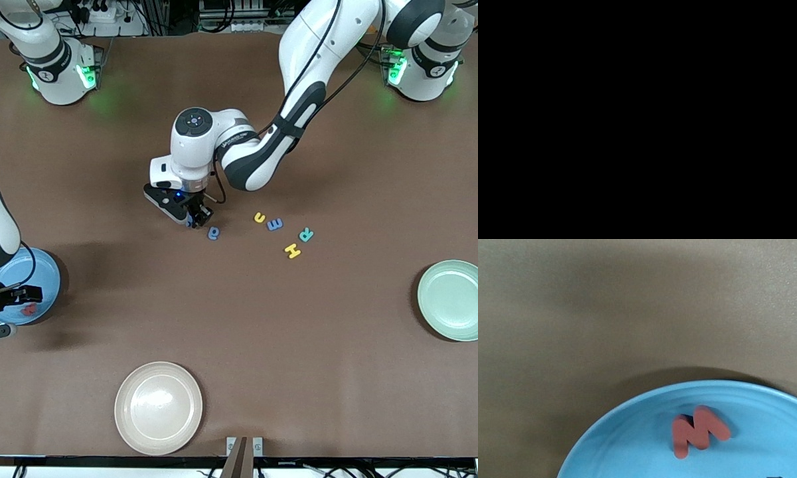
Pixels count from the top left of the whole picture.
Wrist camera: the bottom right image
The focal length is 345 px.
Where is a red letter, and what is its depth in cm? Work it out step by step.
Location: (698, 433)
Opposite edges: (673, 440), (721, 419)
Apparent size = √((721 - 673)² + (440 - 419)²) = 52 px
Real size ≈ 3.2 cm
Distance = focal length × real size / apparent size = 345 × 3.2 / 52 = 21.2 cm
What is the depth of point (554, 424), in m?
0.217
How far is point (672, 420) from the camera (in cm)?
20.7
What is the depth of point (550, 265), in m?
0.195
